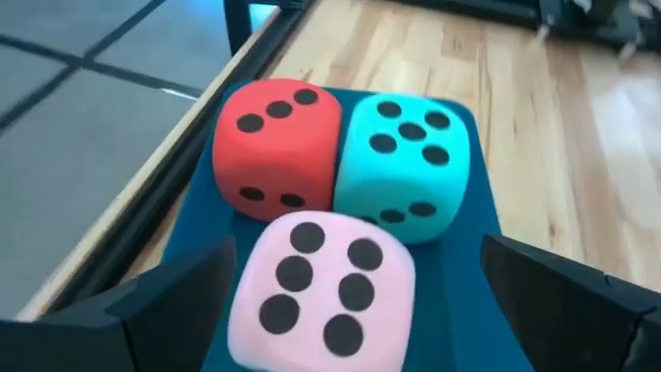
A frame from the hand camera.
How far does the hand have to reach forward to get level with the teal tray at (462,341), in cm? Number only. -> 7.2
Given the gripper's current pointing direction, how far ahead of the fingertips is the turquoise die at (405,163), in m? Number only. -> 0.095
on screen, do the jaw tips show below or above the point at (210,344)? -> above
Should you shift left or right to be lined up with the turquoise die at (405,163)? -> right
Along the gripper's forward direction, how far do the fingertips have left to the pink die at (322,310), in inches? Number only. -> 0.9
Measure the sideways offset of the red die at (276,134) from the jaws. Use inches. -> left 1.8
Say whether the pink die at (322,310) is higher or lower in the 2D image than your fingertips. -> lower
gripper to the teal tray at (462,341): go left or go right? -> right
